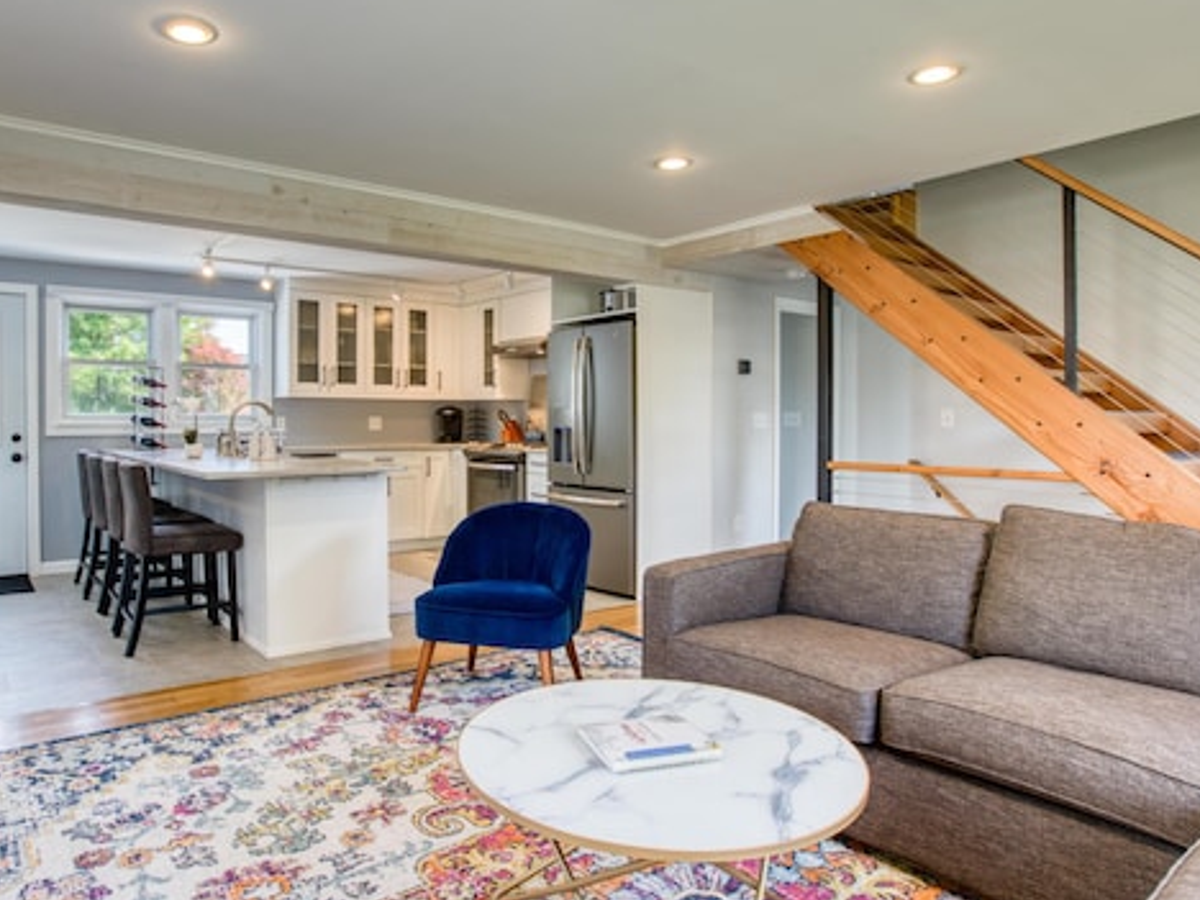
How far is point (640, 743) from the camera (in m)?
1.72
